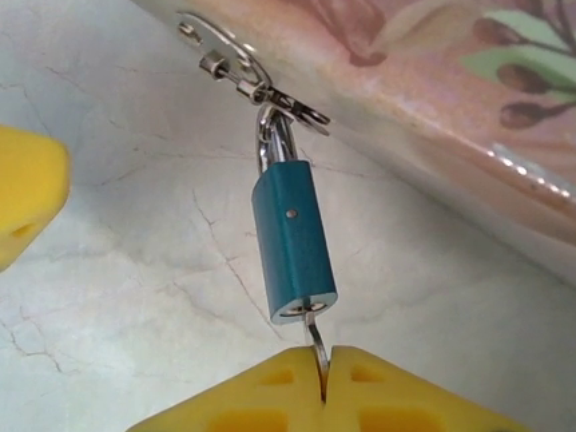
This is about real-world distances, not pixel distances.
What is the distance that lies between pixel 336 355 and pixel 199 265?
0.302 ft

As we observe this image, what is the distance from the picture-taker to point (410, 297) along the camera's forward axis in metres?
0.14

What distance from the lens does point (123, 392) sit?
174mm

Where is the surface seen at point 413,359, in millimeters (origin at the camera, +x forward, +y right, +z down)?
(131, 31, 35)

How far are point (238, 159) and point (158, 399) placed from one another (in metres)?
0.08

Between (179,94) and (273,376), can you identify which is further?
(179,94)

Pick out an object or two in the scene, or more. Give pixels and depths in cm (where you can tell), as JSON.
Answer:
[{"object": "small teal-blue padlock", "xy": [293, 238], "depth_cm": 8.9}, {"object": "silver metal clasp", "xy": [243, 68]}, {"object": "thin metal key", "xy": [316, 336]}]

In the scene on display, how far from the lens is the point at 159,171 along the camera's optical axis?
191mm

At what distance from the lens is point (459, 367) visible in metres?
0.13

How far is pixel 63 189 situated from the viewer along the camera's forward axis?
0.396ft

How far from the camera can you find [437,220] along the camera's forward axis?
0.448ft

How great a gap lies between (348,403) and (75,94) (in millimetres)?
200

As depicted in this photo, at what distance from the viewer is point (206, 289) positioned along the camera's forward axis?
16.8 centimetres

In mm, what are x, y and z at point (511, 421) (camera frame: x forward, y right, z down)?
(66, 28, 26)

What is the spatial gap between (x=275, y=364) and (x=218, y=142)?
11.0 centimetres

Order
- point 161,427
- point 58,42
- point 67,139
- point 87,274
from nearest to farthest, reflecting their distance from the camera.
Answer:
point 161,427 < point 87,274 < point 67,139 < point 58,42

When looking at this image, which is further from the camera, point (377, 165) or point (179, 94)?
point (179, 94)

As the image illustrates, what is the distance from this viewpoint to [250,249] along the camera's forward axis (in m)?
0.16
